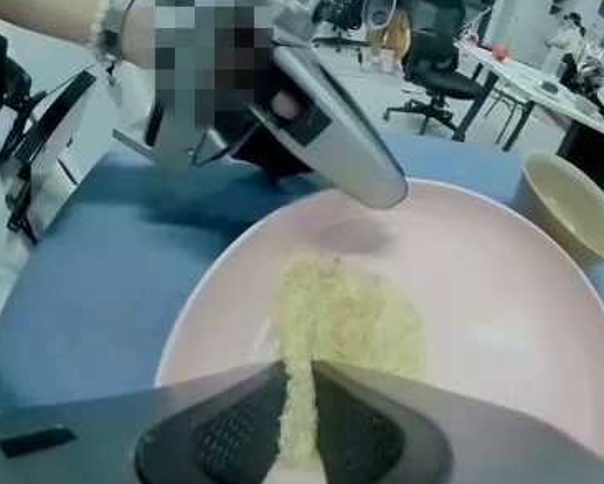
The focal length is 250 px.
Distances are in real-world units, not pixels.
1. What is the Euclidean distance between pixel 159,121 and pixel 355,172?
roughly 0.120 meters
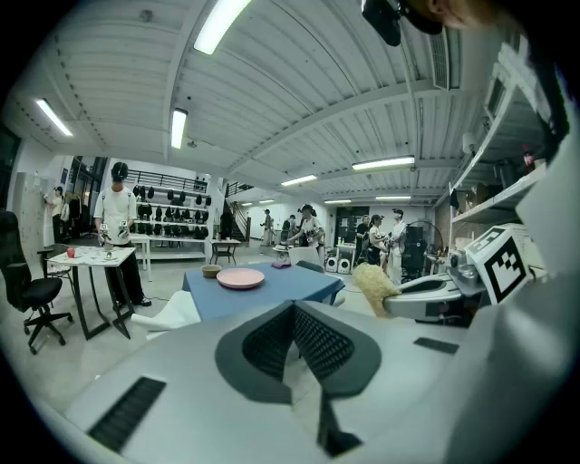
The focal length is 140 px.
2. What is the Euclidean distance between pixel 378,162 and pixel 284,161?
roughly 2.233 meters
